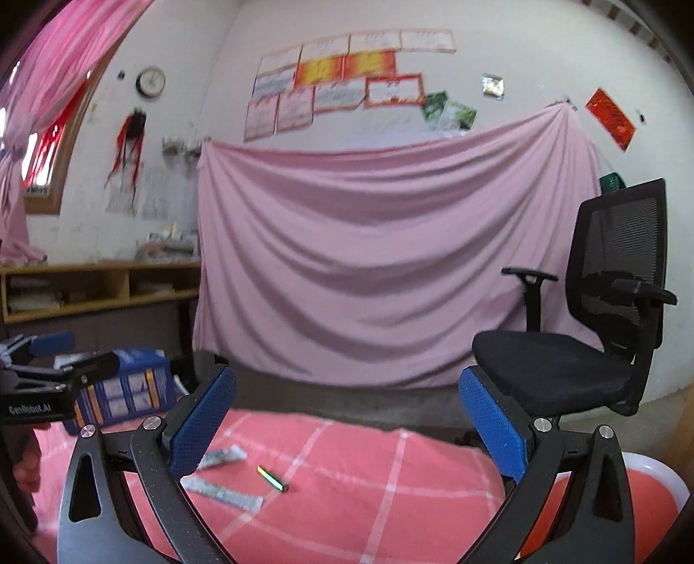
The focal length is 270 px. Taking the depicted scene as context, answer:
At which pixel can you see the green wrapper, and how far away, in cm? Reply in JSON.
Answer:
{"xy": [272, 478], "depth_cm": 21.3}

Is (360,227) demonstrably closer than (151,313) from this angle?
Yes

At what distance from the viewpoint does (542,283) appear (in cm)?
80.2

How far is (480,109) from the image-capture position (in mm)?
872

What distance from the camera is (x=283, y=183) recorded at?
1063 millimetres

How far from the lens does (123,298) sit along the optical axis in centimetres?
71.9

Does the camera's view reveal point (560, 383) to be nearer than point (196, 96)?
Yes

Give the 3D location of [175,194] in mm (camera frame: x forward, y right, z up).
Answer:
(1231, -965, 543)

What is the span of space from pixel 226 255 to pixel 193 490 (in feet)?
3.585

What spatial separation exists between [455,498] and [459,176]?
1.008 m

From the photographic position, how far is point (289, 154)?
3.430 ft

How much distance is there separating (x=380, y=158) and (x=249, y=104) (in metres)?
0.890

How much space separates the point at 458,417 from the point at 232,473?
3.489 ft

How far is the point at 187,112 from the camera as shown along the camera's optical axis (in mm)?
1171

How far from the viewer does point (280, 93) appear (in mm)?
1126

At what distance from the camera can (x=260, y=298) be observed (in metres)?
1.109

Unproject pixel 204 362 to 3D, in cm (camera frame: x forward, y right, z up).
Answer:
(133.4, -79.5, -41.6)

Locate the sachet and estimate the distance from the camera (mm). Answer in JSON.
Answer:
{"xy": [222, 491], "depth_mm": 174}

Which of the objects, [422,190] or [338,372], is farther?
[338,372]
